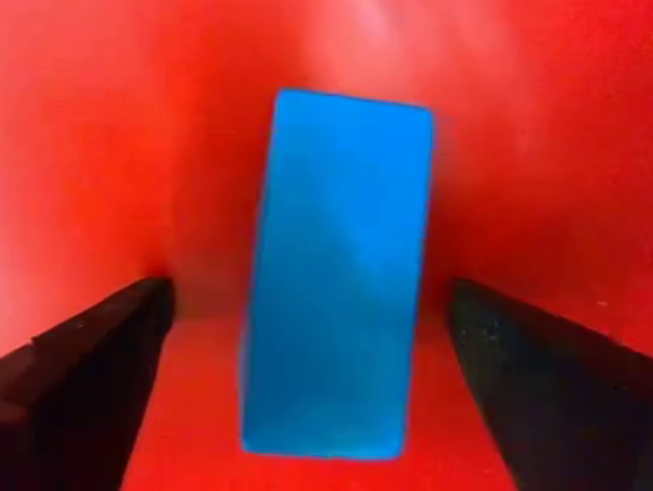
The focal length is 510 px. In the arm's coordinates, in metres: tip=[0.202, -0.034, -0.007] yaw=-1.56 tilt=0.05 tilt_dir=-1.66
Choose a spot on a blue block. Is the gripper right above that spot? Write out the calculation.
Blue block: at (335, 273)
Where the gripper would land: (307, 300)
Gap right in the picture ≈ 0.002 m
Gap up in the picture ≈ 0.016 m
Picture right, in the arm's axes = (cos(yaw), sin(yaw)) = (cos(-1.56), sin(-1.56)) = (0.011, -1.000)
Picture up, in the arm's axes = (-sin(yaw), cos(yaw)) = (1.000, 0.011)
Move = gap right × picture right + gap up × picture up = 0.002 × (0.011, -1.000) + 0.016 × (1.000, 0.011) = (0.016, -0.002) m
New position = tip + move = (0.202, -0.034) + (0.016, -0.002) = (0.218, -0.036) m
Length of the move = √(0.016² + (-0.002)²) = 0.016 m
Lined up (within 0.02 m)? 0.016 < 0.02, so yes
